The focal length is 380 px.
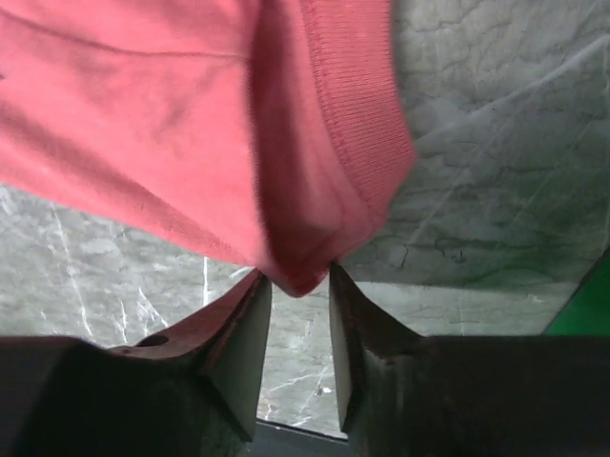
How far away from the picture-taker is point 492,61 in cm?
8.7

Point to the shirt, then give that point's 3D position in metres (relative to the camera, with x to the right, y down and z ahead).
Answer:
[143,124], at (-0.053, -0.032, 0.116)

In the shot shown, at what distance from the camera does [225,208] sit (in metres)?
0.129

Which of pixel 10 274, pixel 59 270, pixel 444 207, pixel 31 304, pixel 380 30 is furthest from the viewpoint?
pixel 31 304

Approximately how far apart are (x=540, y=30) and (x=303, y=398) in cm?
22.9

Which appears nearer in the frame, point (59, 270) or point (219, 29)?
point (219, 29)

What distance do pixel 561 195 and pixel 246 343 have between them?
97 mm

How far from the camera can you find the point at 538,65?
85 mm

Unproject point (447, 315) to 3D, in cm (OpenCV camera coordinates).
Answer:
(5.5, 3.6, 15.1)

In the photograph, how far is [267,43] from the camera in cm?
9.5

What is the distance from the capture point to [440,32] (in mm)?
86

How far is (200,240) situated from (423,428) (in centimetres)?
12.8

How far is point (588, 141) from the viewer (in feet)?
0.307

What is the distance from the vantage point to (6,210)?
18.5 centimetres

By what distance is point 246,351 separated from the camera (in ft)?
0.323

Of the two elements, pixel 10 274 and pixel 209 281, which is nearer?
pixel 209 281

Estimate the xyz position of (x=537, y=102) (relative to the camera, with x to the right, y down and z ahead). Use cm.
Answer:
(5.5, -3.0, 9.1)

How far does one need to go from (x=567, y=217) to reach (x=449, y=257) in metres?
0.037
